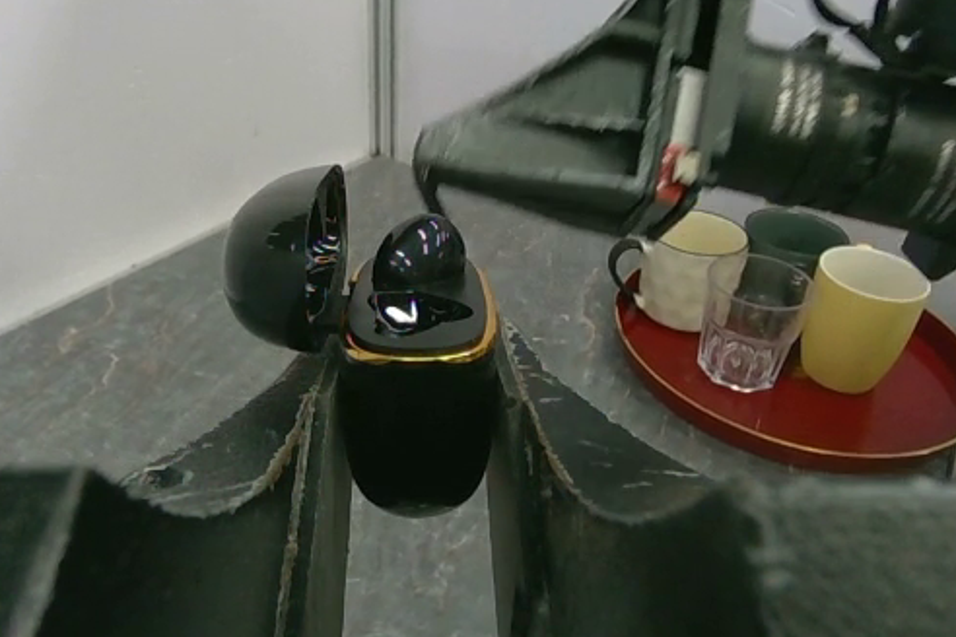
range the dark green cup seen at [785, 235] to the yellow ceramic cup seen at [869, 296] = 13.3 centimetres
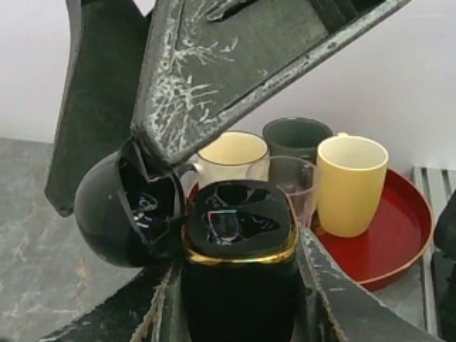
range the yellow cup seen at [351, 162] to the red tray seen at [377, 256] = 11.2 centimetres
